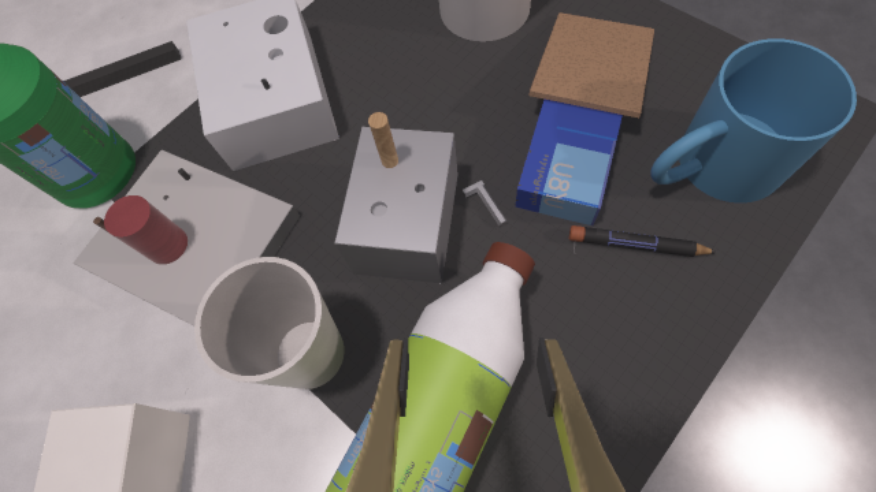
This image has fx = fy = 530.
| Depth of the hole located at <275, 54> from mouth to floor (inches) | 0.3 |
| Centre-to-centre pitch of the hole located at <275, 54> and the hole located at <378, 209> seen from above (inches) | 6.4 |
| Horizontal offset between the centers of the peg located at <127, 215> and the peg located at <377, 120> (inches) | 6.6 |
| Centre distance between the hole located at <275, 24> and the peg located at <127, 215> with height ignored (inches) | 7.2 |
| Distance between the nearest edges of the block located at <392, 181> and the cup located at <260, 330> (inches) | 1.3 |
